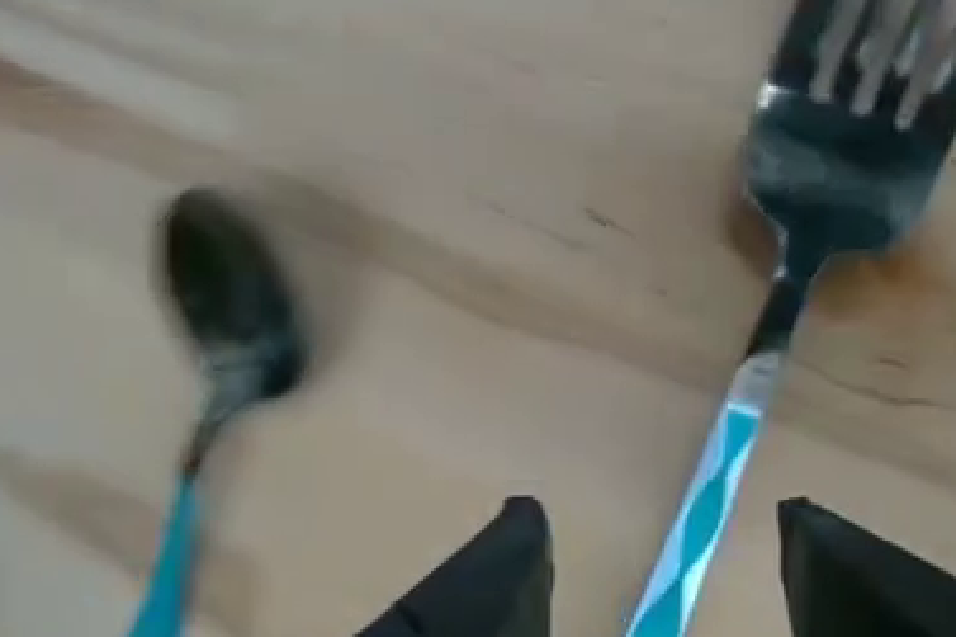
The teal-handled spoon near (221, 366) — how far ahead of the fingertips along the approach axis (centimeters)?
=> Approx. 6.7 centimeters
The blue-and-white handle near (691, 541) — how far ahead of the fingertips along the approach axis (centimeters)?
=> Approx. 4.5 centimeters
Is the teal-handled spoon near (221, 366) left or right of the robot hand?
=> Left
